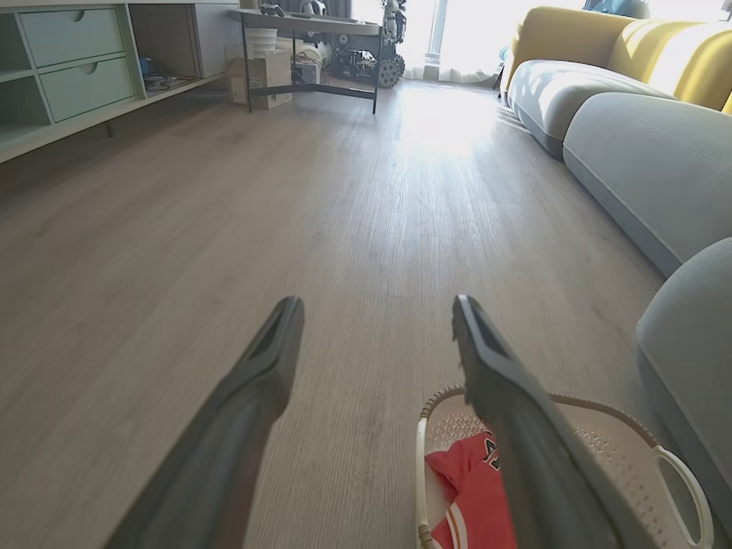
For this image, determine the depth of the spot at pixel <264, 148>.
Around 164.3 centimetres.
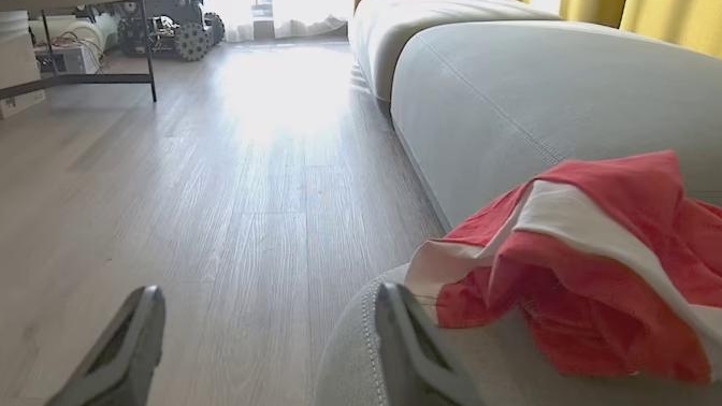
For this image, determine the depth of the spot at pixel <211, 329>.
Around 88.1 centimetres.
